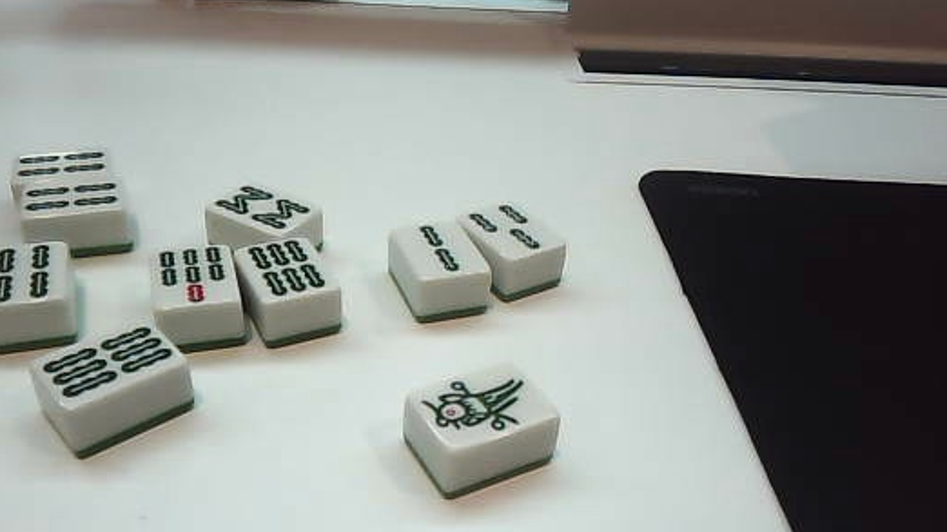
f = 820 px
I need the actual distance from the black mat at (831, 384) to the mahjong tile at (481, 427), not the on-screen one.
About 15.1 centimeters
Which lies at a shorter distance from the camera: the black mat or the mahjong tile?
The mahjong tile
I'd like to know the width of the mahjong tile.
About 4.8 centimeters
